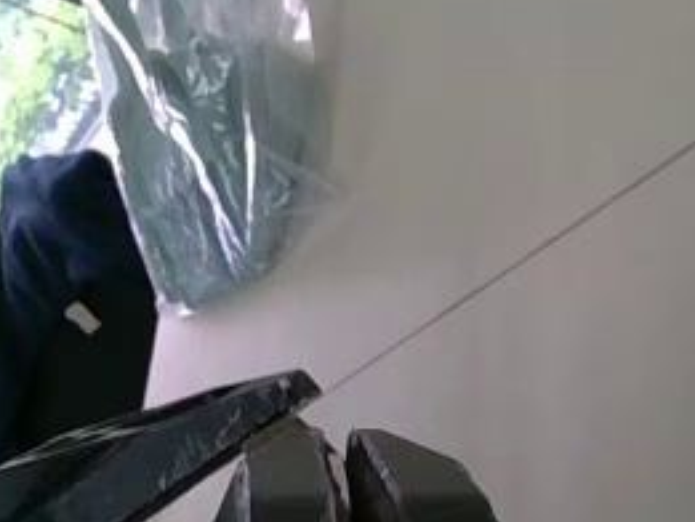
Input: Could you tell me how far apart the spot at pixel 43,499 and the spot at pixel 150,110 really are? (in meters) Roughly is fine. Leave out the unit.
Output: 0.41
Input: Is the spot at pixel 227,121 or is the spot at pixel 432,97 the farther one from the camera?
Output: spot at pixel 227,121
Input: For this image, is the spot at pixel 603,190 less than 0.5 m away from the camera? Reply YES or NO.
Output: YES
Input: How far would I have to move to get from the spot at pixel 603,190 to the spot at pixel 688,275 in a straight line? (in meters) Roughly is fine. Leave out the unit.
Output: 0.05
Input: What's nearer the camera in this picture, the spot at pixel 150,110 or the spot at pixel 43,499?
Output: spot at pixel 43,499
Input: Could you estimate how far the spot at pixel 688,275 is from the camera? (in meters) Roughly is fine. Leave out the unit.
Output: 0.26
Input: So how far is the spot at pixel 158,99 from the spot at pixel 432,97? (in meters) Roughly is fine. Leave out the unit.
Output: 0.15
